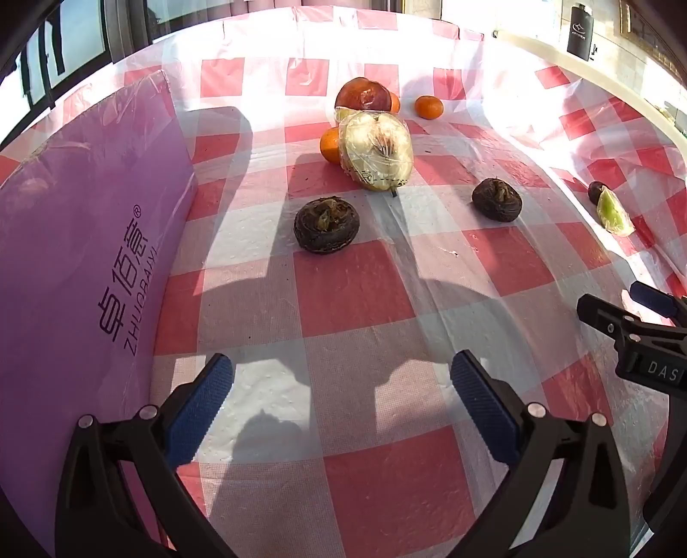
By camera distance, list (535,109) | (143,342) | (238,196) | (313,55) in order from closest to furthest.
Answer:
(143,342) < (238,196) < (313,55) < (535,109)

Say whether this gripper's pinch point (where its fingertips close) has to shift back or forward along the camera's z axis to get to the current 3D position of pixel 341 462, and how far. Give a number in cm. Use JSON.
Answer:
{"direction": "back", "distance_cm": 4.1}

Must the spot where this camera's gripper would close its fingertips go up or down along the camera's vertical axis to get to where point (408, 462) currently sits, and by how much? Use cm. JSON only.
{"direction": "down", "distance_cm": 3.9}

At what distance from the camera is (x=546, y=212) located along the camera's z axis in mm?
188

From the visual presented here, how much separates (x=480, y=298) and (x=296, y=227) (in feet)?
0.367

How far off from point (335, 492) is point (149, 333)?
0.376 ft

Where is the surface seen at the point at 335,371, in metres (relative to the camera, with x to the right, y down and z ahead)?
(-0.003, 0.040, 0.114)

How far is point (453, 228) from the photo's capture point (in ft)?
0.554

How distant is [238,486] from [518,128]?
20.72 inches

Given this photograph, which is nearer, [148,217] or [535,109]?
[148,217]

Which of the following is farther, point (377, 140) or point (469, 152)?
point (469, 152)

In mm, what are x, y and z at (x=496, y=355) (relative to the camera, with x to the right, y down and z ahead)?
(78, 37, 115)

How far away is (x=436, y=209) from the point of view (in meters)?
0.181

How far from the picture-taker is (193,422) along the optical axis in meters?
0.068

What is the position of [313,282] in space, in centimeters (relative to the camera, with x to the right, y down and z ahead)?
(-1.6, 0.0, 14.3)

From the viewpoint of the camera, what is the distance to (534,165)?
252mm

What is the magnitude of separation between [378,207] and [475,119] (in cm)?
30.6

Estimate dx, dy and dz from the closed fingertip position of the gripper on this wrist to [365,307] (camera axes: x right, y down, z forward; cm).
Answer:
(1.2, -2.2, 0.3)

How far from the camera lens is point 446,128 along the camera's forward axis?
0.954 ft

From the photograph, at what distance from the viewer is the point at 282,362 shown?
116 millimetres

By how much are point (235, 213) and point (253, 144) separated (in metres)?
0.130

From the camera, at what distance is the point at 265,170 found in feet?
0.716

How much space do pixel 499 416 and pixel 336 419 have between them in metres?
0.065

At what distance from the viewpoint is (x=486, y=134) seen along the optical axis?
297 millimetres

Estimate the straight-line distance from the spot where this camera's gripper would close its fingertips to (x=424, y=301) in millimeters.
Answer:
50

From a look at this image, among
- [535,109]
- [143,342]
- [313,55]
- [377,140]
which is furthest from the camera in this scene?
[535,109]

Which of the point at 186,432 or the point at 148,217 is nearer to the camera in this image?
the point at 186,432
